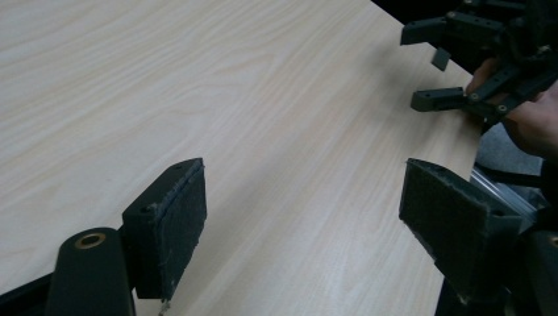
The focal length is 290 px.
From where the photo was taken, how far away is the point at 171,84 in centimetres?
23.9

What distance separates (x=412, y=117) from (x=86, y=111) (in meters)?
0.31

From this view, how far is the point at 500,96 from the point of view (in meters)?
0.24

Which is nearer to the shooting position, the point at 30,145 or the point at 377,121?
the point at 30,145

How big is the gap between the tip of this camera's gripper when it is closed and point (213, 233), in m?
0.10

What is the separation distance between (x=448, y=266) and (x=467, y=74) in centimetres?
41.9

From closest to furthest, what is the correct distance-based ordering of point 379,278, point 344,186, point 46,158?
point 46,158 < point 379,278 < point 344,186

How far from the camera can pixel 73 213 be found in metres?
0.17

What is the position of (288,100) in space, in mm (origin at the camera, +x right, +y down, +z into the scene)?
(9, -55, 272)

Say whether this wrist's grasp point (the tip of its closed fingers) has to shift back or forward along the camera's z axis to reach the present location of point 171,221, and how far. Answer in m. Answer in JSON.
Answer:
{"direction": "back", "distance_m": 0.042}

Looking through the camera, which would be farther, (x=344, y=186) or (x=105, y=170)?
(x=344, y=186)

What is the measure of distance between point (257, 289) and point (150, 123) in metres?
0.14

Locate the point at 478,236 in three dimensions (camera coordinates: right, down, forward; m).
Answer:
(0.047, 0.018, 0.067)

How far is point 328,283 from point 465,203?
0.15m

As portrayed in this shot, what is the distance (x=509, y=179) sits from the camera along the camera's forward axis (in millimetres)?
1390

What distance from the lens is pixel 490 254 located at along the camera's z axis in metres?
0.07

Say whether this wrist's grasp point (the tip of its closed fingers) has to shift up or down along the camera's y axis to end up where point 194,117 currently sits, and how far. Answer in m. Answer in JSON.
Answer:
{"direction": "up", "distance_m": 0.040}

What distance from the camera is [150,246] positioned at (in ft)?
0.22

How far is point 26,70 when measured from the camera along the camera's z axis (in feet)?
0.67

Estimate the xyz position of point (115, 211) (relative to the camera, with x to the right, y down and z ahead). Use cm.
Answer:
(-10.4, 3.4, 18.0)

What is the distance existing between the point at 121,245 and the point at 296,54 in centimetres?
28.4

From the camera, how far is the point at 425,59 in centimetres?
38.3

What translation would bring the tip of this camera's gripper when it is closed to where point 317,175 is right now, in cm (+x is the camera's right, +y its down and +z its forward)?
(2.3, 0.7, 12.7)

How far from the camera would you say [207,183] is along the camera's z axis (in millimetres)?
207

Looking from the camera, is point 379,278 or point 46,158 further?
point 379,278

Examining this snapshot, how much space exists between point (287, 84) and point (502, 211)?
236 mm

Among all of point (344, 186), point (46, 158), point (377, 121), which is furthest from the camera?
point (377, 121)
